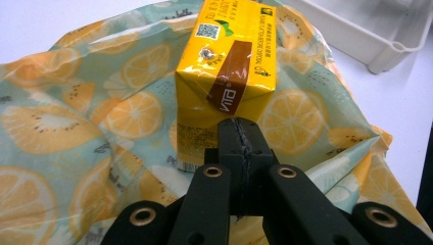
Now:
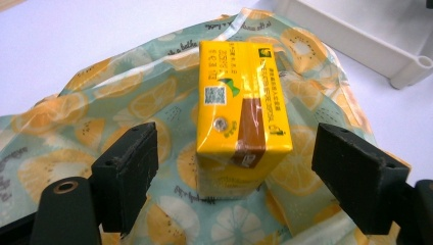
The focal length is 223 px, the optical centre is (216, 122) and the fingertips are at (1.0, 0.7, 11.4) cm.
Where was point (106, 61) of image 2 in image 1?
[100, 22]
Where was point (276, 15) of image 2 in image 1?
out of view
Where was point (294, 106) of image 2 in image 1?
[286, 73]
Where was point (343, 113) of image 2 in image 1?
[334, 74]
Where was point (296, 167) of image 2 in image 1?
[291, 128]
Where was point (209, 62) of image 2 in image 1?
[210, 7]
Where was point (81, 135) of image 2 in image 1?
[68, 99]
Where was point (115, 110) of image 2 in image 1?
[108, 74]
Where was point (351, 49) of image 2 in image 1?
[332, 37]
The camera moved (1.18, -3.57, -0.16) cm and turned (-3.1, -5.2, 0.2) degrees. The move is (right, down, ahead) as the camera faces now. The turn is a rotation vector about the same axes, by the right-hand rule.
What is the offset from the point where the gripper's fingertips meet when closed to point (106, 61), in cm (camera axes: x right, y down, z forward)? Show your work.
In image 1: (100, 22)
Lens distortion: small
Corrected for the turn = (100, 22) rotated by (3.1, 5.2, -0.2) degrees = (122, 12)
Disparity in y = 12 - 61 = -49 px
Pixels from centre = 12 - 122 = -110 px
Depth = (focal length * move down - pixels from centre * move ahead) / disparity = (223 * (-3.57) - (-110) * (-0.16)) / (-49) = (-796.11 - 17.6) / (-49) = -813.71 / (-49) = 16.6 cm
Right of the camera = (x - centre x) * depth / focal length = (106 - 216) * 16.6 / 223 = -8.2 cm
Down from the camera = (y - centre y) * depth / focal length = (61 - 122) * 16.6 / 223 = -4.5 cm
From the fingertips = (right, down, depth) - fingertips = (-8.2, -4.5, 16.6) - (1.0, 0.7, 11.4) = (-9.2, -5.2, 5.2) cm
Between the fingers? no
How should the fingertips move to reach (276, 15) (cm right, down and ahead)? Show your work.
In image 1: out of view, so can't triangulate
Depth ≈ 18.8 cm
Right of the camera = (x - centre x) * depth / focal length = (276 - 216) * 18.8 / 223 = 5.1 cm
Down from the camera = (y - centre y) * depth / focal length = (15 - 122) * 18.8 / 223 = -9.0 cm
From the fingertips = (right, down, depth) - fingertips = (5.1, -9.0, 18.8) - (1.0, 0.7, 11.4) = (4.1, -9.7, 7.4) cm
Between the fingers? no
